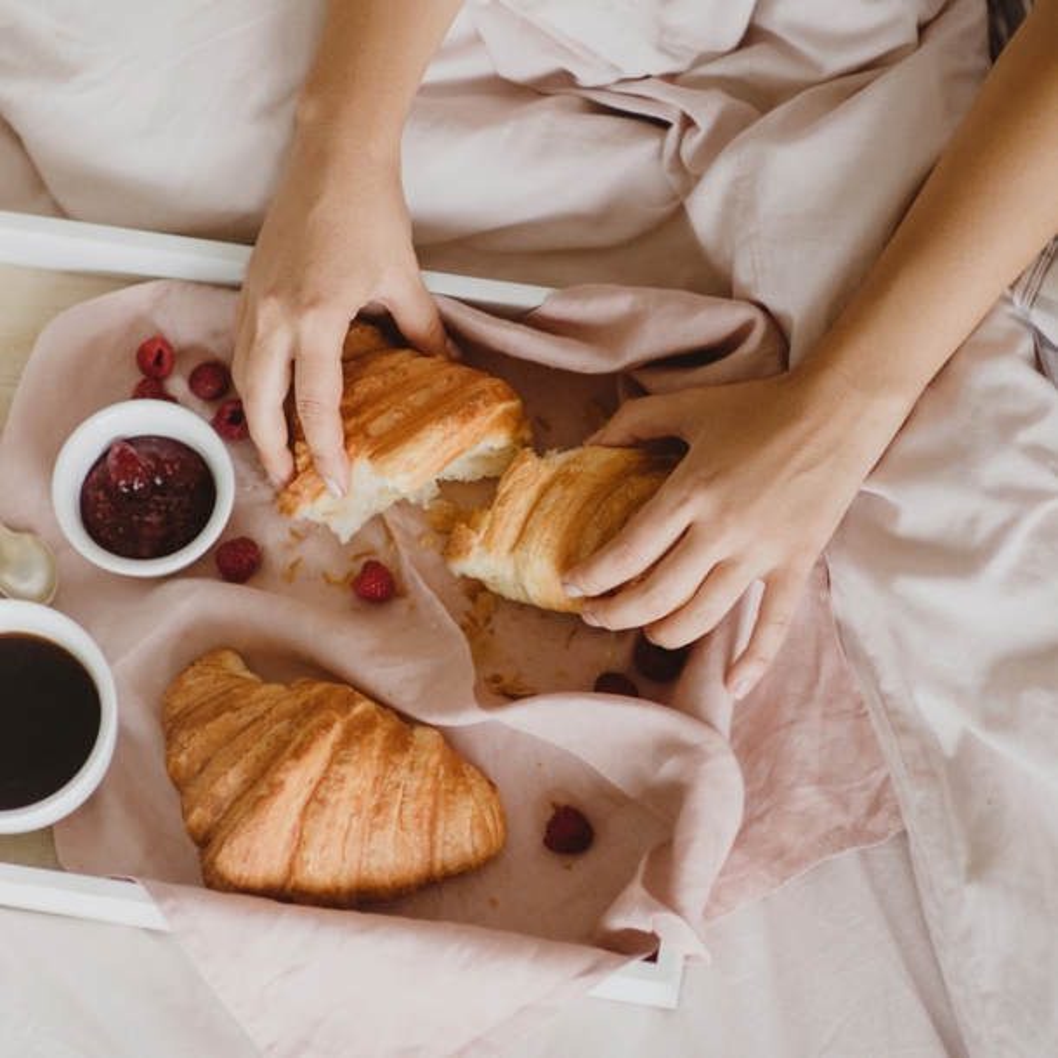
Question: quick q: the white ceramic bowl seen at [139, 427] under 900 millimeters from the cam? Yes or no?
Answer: yes

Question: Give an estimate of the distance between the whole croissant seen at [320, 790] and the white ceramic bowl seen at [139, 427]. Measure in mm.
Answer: 172 millimeters

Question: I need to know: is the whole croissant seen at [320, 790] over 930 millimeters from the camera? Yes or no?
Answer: no

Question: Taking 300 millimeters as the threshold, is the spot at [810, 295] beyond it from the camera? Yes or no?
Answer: yes

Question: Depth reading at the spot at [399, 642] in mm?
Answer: 636 millimeters

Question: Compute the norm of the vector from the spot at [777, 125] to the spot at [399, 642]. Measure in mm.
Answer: 272 millimeters

